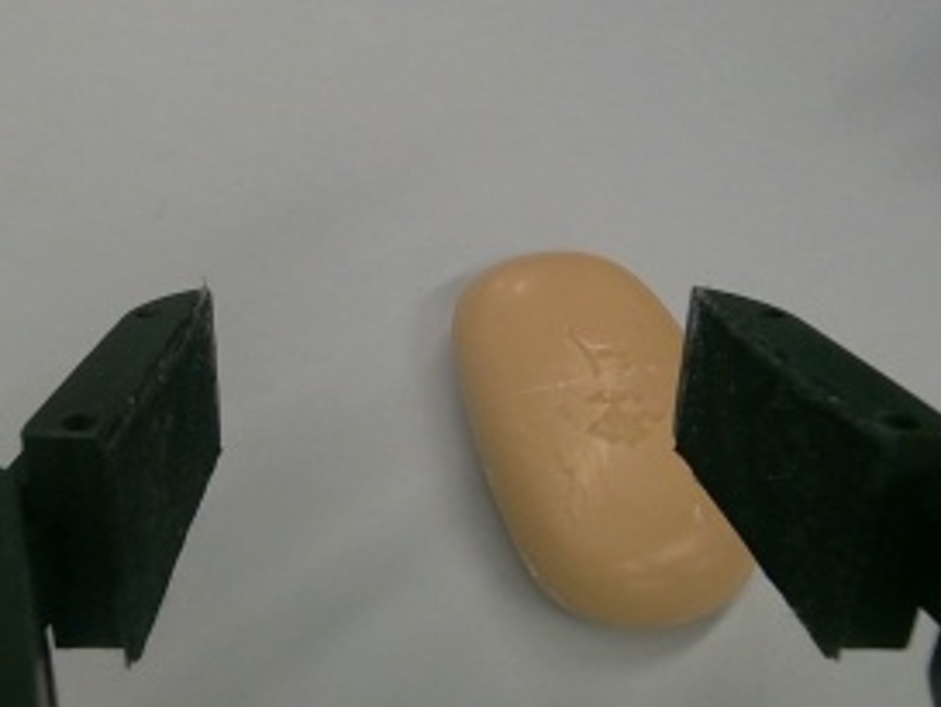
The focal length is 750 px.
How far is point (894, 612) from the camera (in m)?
0.07
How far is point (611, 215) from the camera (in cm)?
22.9
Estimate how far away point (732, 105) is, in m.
0.26
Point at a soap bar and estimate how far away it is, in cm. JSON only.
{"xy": [594, 436], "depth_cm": 15.9}
